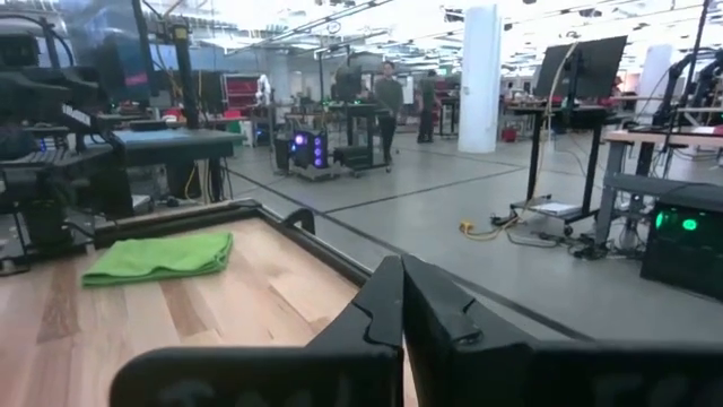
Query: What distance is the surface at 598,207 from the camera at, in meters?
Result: About 3.108 m
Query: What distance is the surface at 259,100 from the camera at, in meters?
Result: About 5.207 m
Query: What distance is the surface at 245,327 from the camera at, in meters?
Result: About 0.427 m
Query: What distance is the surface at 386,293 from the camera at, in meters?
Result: About 0.079 m
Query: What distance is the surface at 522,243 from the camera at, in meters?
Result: About 2.813 m
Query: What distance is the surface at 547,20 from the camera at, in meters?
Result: About 5.072 m
